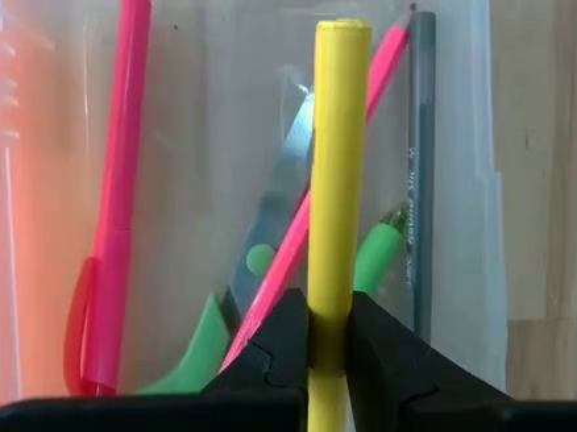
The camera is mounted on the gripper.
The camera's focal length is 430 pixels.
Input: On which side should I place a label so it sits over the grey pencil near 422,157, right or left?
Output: right
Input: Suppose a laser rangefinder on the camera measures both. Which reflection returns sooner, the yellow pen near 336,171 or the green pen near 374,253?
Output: the yellow pen
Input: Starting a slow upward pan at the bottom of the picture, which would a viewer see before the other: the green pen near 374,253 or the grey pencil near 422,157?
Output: the green pen
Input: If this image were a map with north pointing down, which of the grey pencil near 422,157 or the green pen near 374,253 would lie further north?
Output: the green pen
